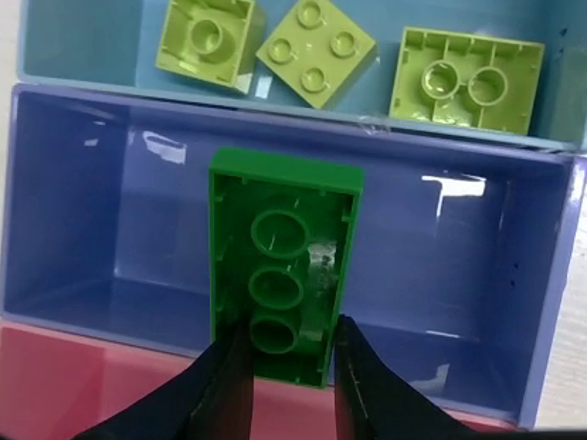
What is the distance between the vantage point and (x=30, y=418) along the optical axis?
201 millimetres

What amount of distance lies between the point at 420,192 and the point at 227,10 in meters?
0.099

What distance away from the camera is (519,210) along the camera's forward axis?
0.188 metres

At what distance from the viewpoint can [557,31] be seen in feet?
0.598

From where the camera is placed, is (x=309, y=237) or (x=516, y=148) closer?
(x=309, y=237)

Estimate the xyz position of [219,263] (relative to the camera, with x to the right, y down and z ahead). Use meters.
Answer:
(-0.016, 0.010, 0.125)

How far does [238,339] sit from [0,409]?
0.358 feet

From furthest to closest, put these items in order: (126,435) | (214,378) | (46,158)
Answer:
(46,158) → (214,378) → (126,435)

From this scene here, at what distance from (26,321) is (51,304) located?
0.056 ft

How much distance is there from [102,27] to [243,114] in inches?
3.31

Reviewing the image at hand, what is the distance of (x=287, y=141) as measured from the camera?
0.693 feet

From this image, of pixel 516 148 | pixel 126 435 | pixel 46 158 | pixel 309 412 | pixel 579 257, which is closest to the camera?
pixel 126 435

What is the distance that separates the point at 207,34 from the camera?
217 mm

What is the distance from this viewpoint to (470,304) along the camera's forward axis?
21.7 cm

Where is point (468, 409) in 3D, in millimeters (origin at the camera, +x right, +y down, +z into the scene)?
(49, 53, 153)

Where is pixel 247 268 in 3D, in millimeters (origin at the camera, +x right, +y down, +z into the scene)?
(-10, 11, 128)

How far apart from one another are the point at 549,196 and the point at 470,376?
0.062 m

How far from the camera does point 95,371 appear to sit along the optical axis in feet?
0.798

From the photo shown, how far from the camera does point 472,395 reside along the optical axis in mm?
160

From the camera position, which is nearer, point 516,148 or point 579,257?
point 516,148

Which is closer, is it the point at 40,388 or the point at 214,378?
the point at 214,378

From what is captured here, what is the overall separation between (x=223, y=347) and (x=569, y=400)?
0.533 ft

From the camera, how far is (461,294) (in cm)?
21.8
